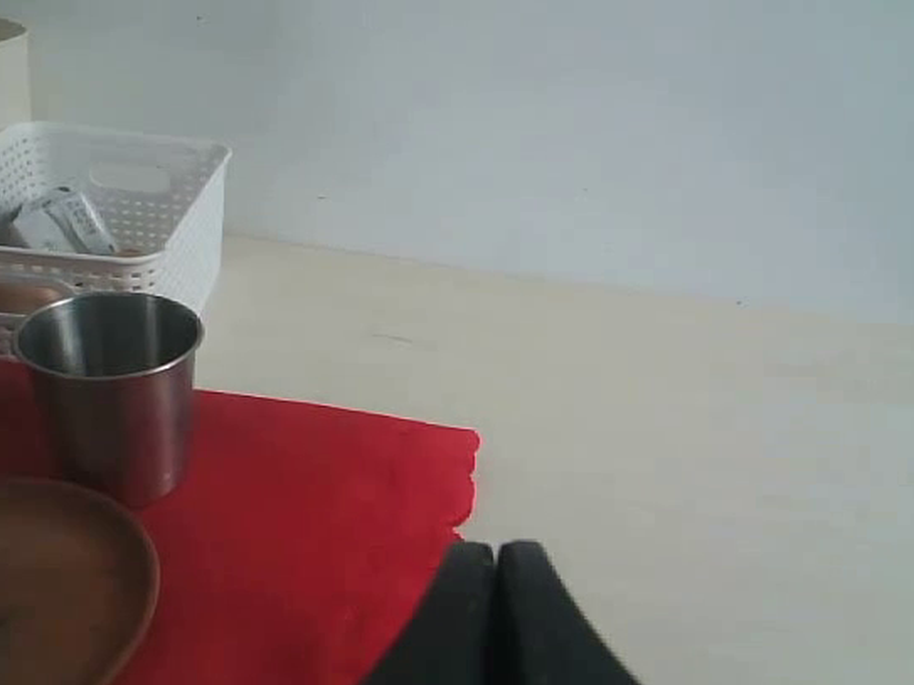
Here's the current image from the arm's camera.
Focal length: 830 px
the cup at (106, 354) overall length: 3.6 inches
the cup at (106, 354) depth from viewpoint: 16.1 inches
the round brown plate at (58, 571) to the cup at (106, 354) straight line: 4.4 inches
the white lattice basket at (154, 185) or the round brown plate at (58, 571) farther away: The white lattice basket
